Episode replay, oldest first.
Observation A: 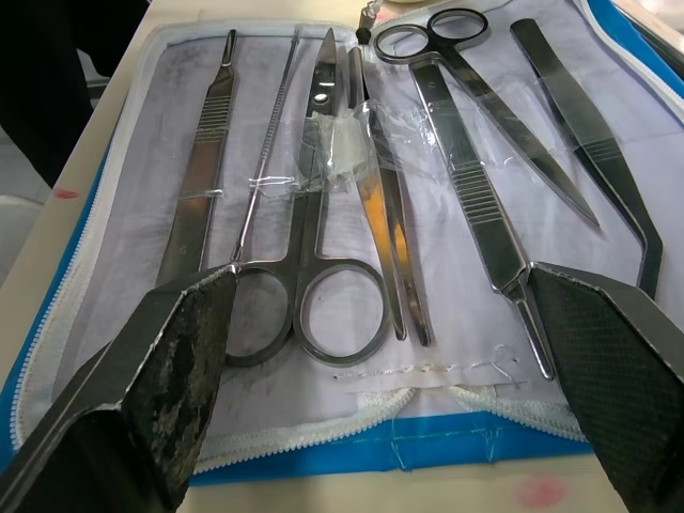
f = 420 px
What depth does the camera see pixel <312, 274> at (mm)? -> about 101 millimetres
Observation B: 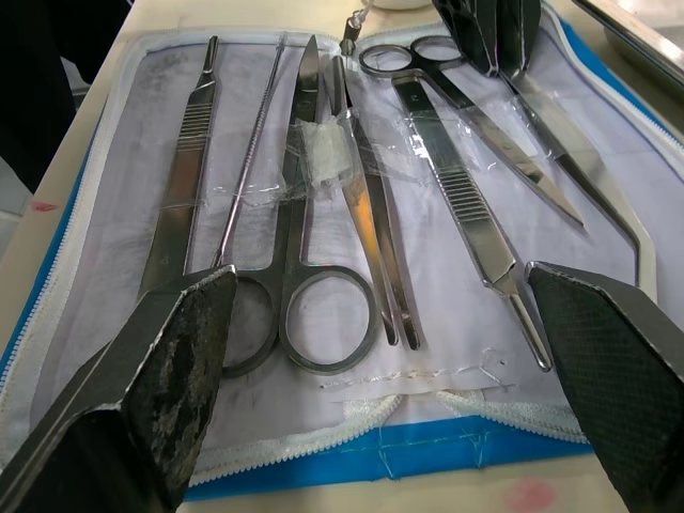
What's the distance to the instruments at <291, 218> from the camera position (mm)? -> about 113 millimetres
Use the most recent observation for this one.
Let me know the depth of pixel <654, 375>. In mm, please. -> about 58 millimetres
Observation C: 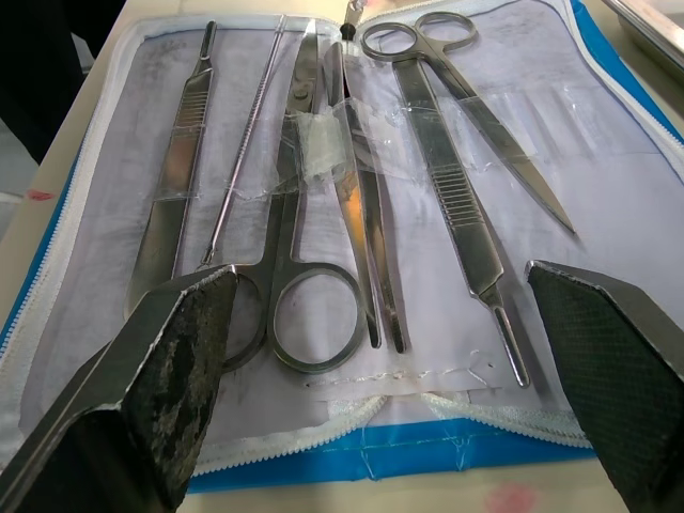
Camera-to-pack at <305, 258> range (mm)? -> about 106 millimetres
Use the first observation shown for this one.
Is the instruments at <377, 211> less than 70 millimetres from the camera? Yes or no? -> no
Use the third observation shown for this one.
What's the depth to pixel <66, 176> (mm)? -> about 125 millimetres
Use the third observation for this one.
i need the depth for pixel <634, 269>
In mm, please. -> about 96 millimetres
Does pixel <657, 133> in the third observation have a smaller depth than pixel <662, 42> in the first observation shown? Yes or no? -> yes
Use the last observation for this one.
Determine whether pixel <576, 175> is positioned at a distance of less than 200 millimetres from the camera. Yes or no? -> yes
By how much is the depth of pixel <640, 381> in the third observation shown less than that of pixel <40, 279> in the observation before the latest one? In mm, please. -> 42 millimetres
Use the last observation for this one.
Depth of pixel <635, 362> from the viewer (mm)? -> about 62 millimetres
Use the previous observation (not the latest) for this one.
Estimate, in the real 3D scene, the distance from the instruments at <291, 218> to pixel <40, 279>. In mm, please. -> about 64 millimetres
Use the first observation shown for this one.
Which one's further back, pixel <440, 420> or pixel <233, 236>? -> pixel <233, 236>
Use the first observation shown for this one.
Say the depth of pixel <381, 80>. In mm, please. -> about 145 millimetres
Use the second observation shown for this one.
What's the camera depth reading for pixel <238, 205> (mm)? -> about 117 millimetres
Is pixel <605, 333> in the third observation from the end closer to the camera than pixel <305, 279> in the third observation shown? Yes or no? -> yes
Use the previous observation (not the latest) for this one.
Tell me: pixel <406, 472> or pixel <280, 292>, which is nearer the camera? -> pixel <406, 472>
